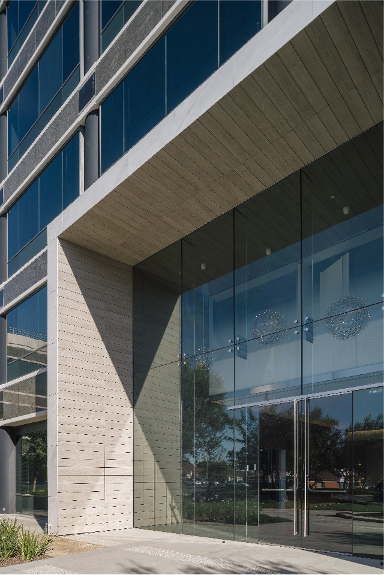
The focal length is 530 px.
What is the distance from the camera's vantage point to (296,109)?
913 centimetres

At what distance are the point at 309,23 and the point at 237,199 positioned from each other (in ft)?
16.6

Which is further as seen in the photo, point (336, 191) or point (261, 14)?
point (336, 191)

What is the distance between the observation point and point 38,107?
17.9m

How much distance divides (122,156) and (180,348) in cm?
510

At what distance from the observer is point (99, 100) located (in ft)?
46.0

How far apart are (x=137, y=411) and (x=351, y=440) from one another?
7.44m

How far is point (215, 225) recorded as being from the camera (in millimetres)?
13359

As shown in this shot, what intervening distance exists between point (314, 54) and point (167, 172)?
4152mm

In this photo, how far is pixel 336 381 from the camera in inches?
383

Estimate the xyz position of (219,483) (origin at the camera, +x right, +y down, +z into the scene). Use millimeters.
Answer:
(622, 4371, 11828)

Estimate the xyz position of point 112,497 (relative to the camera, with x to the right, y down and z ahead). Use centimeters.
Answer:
(-211, 559, 1410)

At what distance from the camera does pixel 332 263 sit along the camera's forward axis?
10414 mm

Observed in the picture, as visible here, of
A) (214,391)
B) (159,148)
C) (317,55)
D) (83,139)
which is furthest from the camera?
(83,139)

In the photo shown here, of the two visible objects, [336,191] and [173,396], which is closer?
[336,191]

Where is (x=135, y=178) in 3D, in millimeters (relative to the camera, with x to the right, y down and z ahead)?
(-1224, -2388, 11562)

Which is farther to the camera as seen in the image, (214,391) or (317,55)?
(214,391)

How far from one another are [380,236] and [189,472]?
7.23 m

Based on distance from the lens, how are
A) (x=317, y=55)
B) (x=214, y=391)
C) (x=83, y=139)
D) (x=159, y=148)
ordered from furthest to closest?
(x=83, y=139) → (x=214, y=391) → (x=159, y=148) → (x=317, y=55)

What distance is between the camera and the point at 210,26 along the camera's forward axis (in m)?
10.4

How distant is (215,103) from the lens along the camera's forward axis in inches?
363

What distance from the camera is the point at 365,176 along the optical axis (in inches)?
398

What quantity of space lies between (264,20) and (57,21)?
34.0 ft
